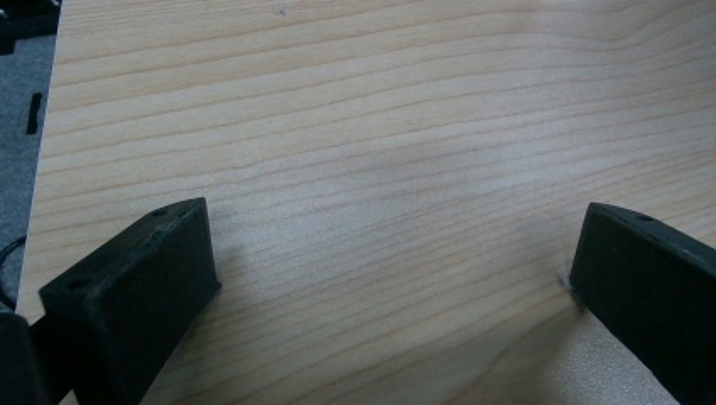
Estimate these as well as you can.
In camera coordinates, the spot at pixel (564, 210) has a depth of 11 cm.
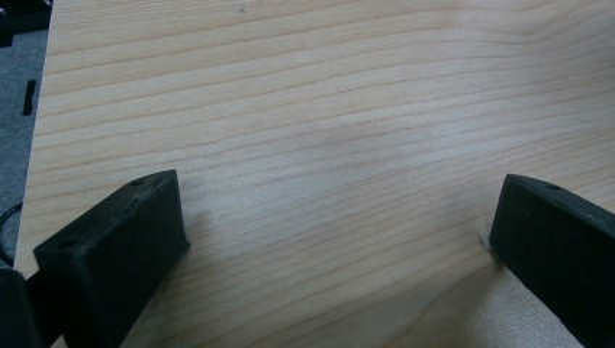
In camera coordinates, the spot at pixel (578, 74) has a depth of 13 cm.
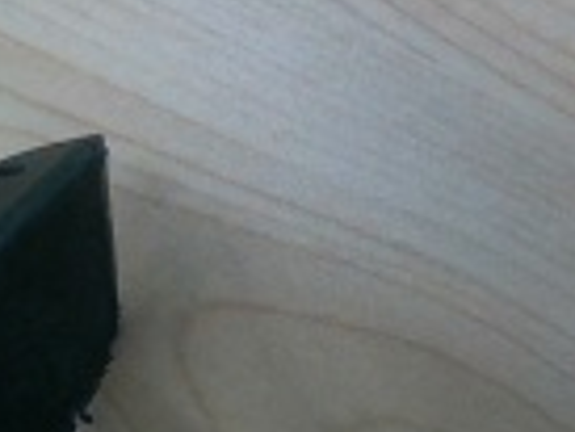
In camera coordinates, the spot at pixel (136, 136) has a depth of 12 cm.
